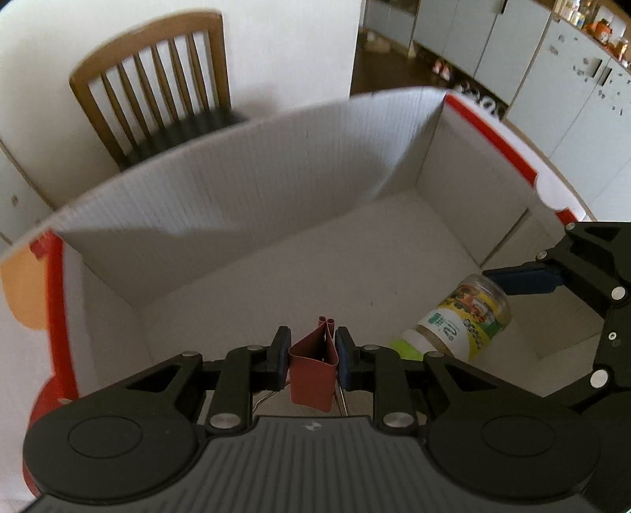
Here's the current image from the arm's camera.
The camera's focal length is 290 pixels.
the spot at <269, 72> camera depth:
34.2 in.
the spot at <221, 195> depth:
6.5 in.
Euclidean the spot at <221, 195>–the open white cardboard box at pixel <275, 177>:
1.4 in.
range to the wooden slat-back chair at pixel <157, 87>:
27.0 in.
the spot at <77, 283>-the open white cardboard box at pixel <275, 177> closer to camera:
The spot at <77, 283>.
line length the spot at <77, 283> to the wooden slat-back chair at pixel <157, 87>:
33.5 in.
